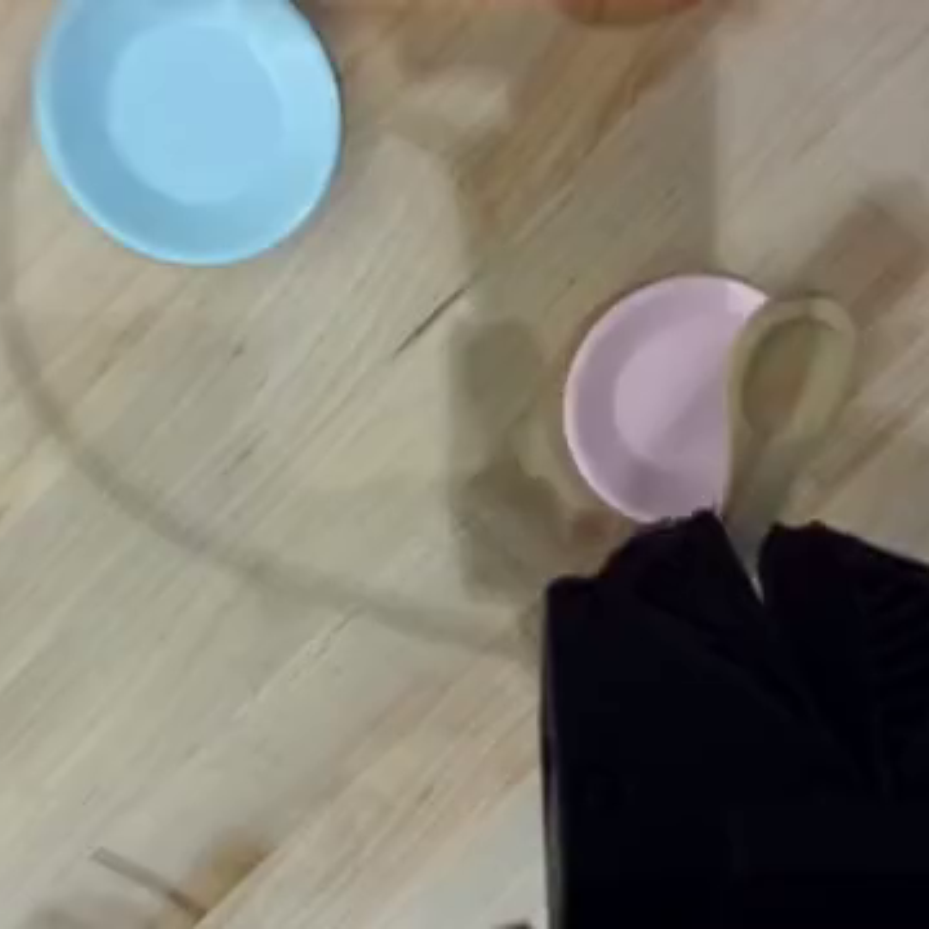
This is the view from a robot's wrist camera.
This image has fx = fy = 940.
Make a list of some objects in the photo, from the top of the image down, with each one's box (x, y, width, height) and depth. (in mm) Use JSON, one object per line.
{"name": "light blue plate", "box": [36, 0, 305, 266], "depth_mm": 259}
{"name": "pink plate", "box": [563, 276, 206, 245], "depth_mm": 294}

